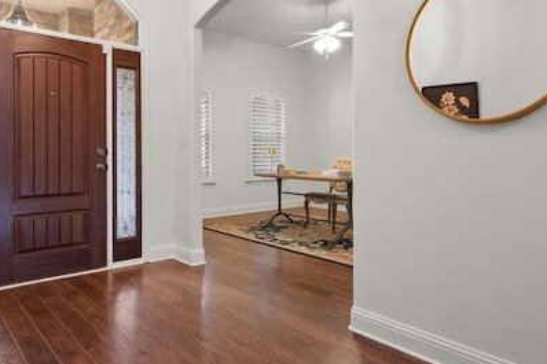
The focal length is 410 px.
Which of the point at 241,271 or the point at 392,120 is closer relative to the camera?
the point at 392,120

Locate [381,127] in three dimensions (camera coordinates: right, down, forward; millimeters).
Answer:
(620, -325, 2429)

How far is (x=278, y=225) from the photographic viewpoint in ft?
19.9

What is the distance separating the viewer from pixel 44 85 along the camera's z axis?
11.0 feet

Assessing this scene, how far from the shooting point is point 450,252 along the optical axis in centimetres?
220

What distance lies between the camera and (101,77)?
12.0ft

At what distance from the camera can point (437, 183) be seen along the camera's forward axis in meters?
2.22

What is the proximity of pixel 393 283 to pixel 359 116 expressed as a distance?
3.24 feet

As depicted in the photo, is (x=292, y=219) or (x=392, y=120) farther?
(x=292, y=219)

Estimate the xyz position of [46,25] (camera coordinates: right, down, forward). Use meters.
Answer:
(-2.56, -1.76, 4.39)

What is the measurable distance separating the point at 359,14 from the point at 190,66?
1.99 m

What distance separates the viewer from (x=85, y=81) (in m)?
3.58

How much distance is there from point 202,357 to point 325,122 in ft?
20.1

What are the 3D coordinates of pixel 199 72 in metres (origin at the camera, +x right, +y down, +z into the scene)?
(-0.74, -1.10, 4.03)

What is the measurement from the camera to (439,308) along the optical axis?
7.41ft

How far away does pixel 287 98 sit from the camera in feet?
26.0

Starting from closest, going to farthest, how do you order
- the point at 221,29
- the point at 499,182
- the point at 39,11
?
the point at 499,182 < the point at 39,11 < the point at 221,29

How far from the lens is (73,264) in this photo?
3.63 meters

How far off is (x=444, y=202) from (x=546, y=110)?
0.62 metres

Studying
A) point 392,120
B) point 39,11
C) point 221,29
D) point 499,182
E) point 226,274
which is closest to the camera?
point 499,182

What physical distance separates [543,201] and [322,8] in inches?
174

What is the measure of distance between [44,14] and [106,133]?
1.87 m

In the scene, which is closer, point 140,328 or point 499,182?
point 499,182
